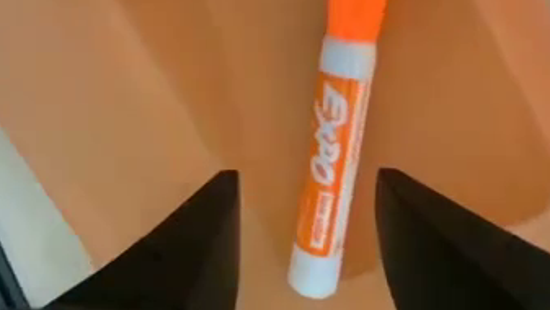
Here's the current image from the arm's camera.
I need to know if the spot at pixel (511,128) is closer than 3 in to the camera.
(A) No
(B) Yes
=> (A) No
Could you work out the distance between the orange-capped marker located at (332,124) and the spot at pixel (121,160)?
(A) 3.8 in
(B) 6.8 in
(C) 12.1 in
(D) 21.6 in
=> (A) 3.8 in
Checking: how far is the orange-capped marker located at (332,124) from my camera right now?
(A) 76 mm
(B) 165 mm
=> (B) 165 mm
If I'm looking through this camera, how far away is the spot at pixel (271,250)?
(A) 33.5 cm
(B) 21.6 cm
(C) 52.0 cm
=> (B) 21.6 cm
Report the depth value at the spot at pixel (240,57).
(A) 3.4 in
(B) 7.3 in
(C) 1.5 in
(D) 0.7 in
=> (B) 7.3 in
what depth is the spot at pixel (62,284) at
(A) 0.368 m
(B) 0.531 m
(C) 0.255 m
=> (C) 0.255 m
